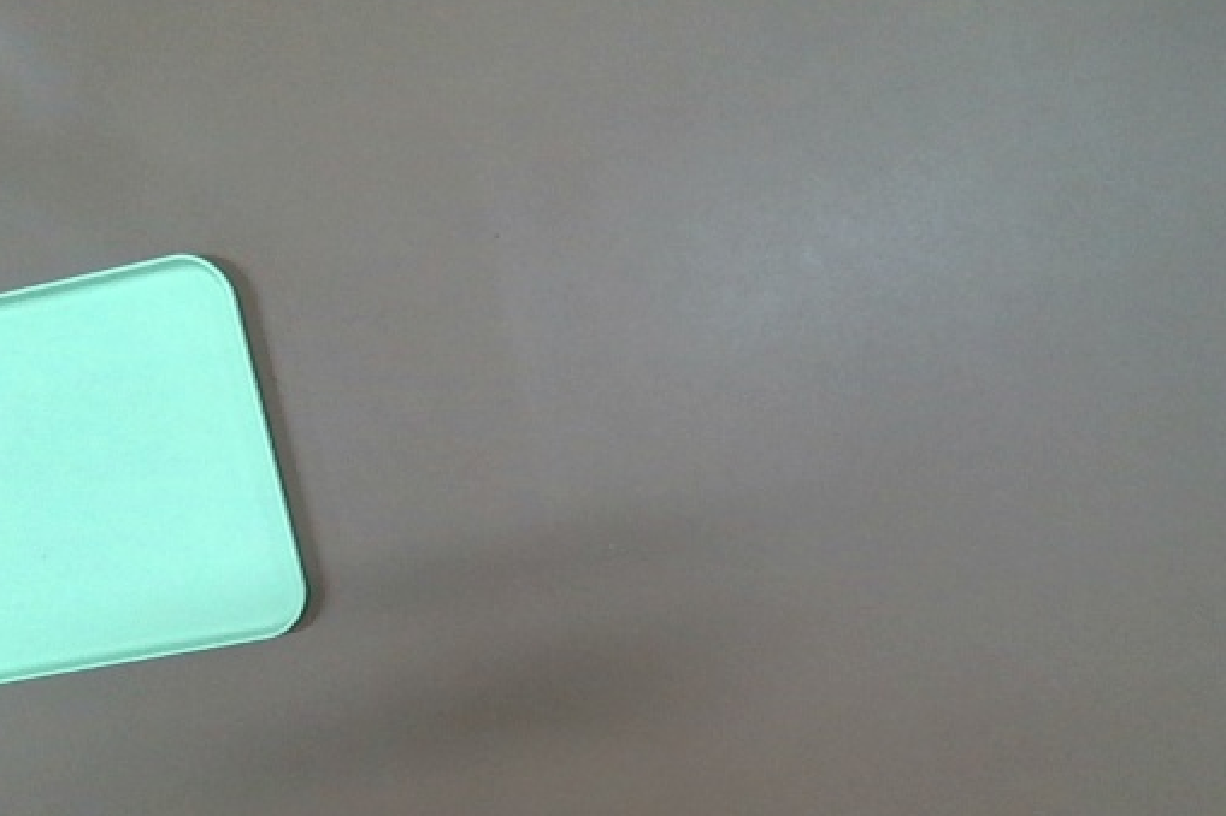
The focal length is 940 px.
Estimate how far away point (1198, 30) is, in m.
0.54
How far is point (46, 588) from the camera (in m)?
0.67
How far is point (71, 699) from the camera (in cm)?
68.9
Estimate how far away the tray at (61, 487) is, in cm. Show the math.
Real span ≈ 26.8 cm
Opposite edges: (14, 292), (77, 667)
Apparent span = sqrt((77 - 14)^2 + (667 - 292)^2) = 380 px
Distance from the camera = focal length * real span / apparent span = 940 * 26.8 / 380 = 66.3 cm
